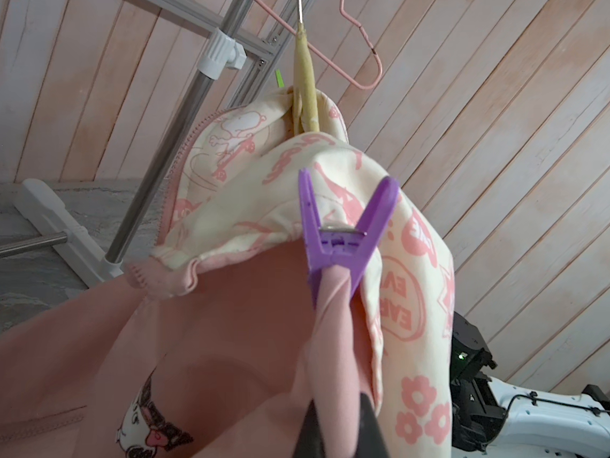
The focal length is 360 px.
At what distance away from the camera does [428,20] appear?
72.4 centimetres

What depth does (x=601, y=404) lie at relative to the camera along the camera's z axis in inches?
19.00

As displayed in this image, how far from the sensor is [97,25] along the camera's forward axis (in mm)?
596

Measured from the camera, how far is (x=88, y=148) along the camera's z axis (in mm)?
723

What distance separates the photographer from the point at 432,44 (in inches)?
28.60

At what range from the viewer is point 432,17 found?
28.30 inches

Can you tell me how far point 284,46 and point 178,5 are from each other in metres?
0.294

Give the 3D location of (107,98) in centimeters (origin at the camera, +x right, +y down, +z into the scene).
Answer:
(-35.5, -22.5, 68.7)

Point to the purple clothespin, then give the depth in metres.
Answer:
[341,240], 0.105 metres

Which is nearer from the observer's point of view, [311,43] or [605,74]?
[605,74]

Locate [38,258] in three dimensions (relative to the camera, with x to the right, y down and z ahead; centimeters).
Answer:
(-37.7, 3.7, 56.6)

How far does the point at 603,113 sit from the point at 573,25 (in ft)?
0.545

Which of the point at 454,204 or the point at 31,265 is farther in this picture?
the point at 454,204

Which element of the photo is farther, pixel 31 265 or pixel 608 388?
pixel 608 388

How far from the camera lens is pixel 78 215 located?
66.3cm

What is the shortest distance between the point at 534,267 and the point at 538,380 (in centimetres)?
22.6

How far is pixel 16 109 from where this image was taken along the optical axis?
23.36 inches

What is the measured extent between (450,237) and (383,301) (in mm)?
706
